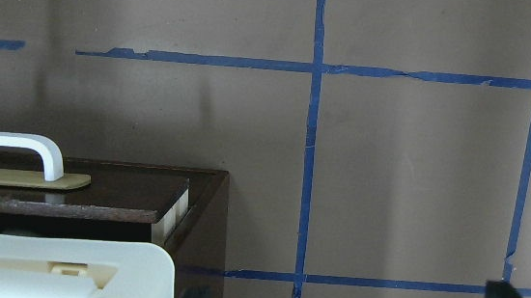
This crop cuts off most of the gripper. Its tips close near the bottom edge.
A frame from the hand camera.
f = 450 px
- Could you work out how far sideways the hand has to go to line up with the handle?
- 8.8 inches left.
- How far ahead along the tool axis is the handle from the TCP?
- 7.8 inches.
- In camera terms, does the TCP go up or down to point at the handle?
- Up.
